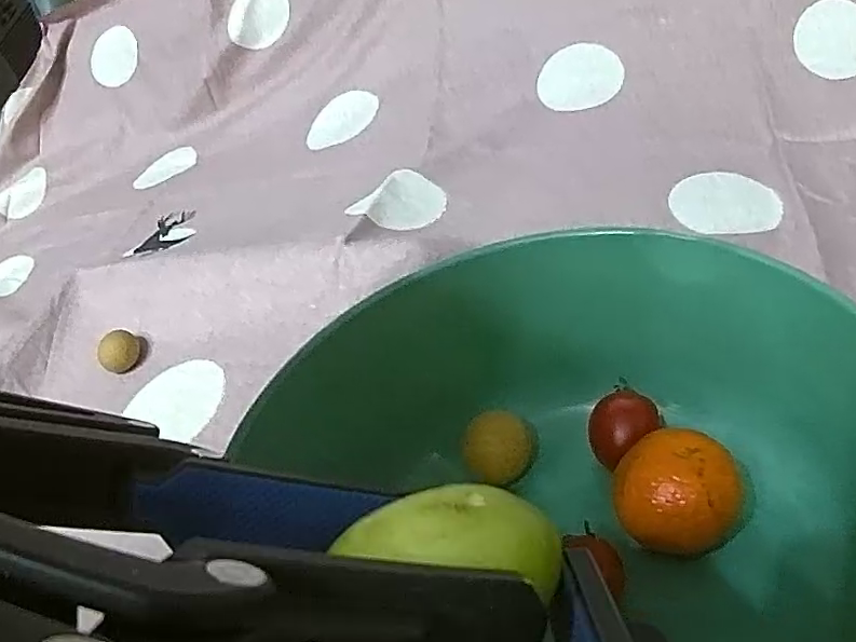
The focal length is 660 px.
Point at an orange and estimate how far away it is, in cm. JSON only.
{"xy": [675, 481], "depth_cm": 19.6}
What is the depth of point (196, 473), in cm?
11.7
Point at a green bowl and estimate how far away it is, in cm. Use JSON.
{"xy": [830, 609], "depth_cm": 17.3}
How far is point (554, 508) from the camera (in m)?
0.238
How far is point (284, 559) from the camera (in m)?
0.078
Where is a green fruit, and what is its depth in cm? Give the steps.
Position in the image: (452, 526)
Edge pixels: (373, 511), (562, 554)
Size in pixels = √((562 - 373)² + (554 - 511)²) = 194 px
True size ≈ 3.2 cm
Distance = focal length · true size / size in pixels = 660 · 3.2 / 194 = 10.9 cm
